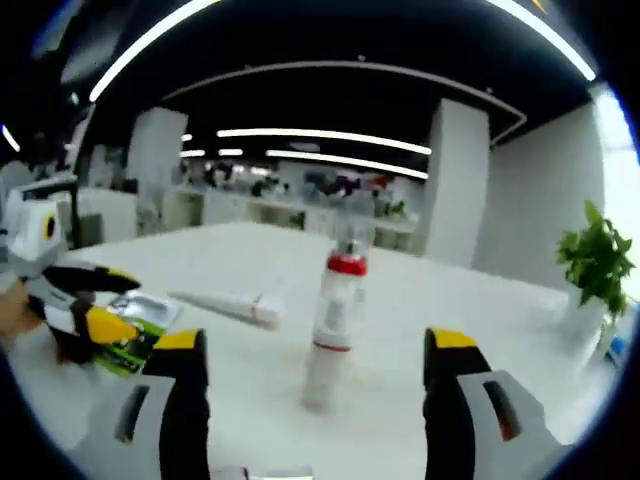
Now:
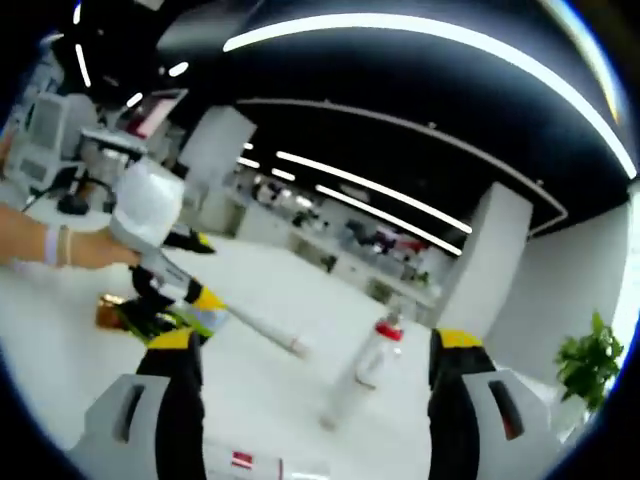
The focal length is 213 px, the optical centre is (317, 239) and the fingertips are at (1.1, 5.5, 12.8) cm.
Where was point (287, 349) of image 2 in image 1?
[252, 322]
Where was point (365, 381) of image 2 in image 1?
[326, 341]
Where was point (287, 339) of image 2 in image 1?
[246, 310]
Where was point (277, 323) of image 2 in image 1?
[233, 295]
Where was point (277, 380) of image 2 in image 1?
[242, 363]
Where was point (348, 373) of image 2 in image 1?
[313, 337]
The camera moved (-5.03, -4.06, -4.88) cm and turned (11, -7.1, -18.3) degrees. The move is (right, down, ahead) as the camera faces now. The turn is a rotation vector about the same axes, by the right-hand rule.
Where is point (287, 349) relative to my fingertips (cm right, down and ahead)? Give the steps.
Same point in image 1: (252, 322)
Lens distortion: too large to triangulate
Estimated depth ≈ 30.5 cm
Right of the camera ≈ -4.7 cm
Down from the camera ≈ 17.4 cm
Offset = (right, down, depth) - fingertips = (-4.7, 17.4, 30.5) - (1.1, 5.5, 12.8) = (-5.8, 11.9, 17.7) cm
Between the fingers? no
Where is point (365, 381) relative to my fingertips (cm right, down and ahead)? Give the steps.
Same point in image 1: (326, 341)
Lens distortion: too large to triangulate
Estimated depth ≈ 16.7 cm
Right of the camera ≈ 4.6 cm
Down from the camera ≈ 13.6 cm
Offset = (right, down, depth) - fingertips = (4.6, 13.6, 16.7) - (1.1, 5.5, 12.8) = (3.5, 8.1, 3.9) cm
Between the fingers? no
